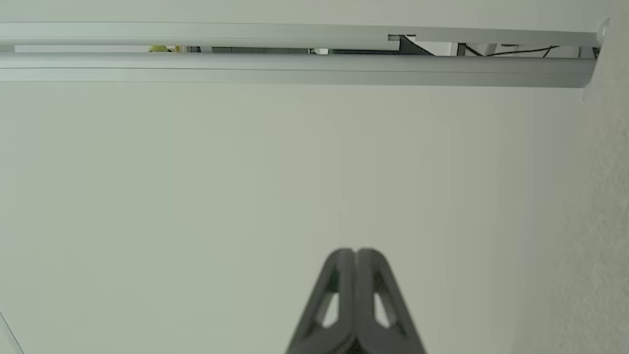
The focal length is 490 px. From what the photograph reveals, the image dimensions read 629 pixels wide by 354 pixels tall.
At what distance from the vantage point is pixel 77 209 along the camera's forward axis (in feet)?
2.900

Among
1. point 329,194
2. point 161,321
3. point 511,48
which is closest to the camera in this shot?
point 511,48

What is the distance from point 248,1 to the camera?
0.675 metres

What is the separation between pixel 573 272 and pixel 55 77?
2.429 ft

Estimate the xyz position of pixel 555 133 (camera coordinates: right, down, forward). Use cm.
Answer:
(33.6, -6.2, 66.6)

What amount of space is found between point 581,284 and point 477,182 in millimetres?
419

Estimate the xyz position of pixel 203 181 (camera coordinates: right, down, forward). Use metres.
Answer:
(-0.177, 0.008, 0.812)

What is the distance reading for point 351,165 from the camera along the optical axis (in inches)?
29.67

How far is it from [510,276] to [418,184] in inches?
9.30

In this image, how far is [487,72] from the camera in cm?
65.4

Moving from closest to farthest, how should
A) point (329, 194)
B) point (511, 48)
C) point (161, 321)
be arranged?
1. point (511, 48)
2. point (329, 194)
3. point (161, 321)

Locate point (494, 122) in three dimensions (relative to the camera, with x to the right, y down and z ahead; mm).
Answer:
(252, -77, 679)

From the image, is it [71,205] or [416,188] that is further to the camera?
[71,205]

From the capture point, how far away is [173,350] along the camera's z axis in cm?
101.5

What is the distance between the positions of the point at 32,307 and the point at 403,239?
0.774m

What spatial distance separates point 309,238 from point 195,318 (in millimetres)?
313

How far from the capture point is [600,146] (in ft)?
1.014

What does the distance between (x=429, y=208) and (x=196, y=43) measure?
1.357 ft

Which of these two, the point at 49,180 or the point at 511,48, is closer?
the point at 511,48

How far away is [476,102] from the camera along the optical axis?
673 mm

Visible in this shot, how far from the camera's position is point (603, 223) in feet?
0.946

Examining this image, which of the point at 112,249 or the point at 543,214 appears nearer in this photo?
the point at 543,214

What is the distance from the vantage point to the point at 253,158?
0.777 metres
